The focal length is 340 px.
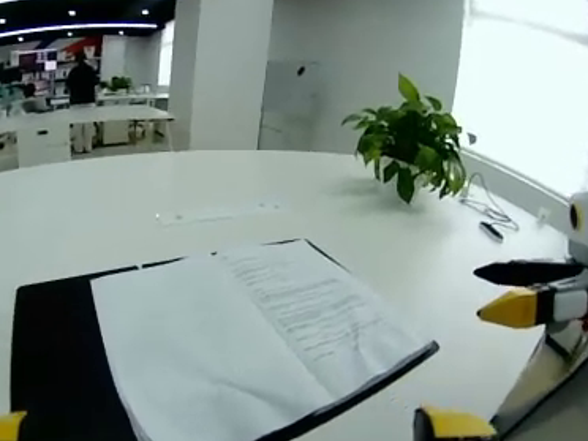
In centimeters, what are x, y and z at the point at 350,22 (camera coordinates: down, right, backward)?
(-195.9, 64.7, -287.2)

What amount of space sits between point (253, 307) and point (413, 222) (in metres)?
0.610

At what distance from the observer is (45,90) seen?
3.419 meters

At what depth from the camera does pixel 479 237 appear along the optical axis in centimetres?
89.0

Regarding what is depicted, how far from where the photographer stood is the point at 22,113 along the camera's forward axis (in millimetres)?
2279

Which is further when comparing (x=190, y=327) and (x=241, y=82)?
(x=241, y=82)

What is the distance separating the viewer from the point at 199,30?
7.974 feet

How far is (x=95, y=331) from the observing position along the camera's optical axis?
302mm

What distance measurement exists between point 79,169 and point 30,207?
0.967 ft

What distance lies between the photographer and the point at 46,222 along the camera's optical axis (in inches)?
19.92

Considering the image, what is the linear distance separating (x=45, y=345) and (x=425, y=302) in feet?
1.750

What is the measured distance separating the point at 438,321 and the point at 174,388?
1.254 feet

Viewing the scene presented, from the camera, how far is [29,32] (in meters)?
4.206

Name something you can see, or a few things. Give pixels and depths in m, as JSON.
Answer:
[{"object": "potted plant", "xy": [411, 138], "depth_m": 0.917}]

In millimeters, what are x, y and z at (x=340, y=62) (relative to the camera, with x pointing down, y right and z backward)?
(-1557, 518, -3021)

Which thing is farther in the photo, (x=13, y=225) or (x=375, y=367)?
(x=13, y=225)

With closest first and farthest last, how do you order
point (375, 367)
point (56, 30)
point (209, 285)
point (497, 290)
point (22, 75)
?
point (375, 367)
point (209, 285)
point (497, 290)
point (22, 75)
point (56, 30)

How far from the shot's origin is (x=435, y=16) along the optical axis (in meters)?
2.226
